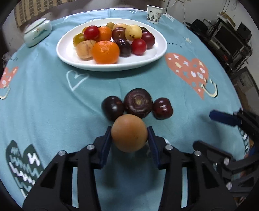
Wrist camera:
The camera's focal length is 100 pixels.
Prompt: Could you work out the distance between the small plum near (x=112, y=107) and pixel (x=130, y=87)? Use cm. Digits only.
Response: 5.4

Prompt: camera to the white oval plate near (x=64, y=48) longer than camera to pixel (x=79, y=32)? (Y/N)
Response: N

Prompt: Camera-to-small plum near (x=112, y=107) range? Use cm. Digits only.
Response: 12.0

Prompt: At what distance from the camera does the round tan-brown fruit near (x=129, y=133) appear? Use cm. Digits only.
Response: 9.8

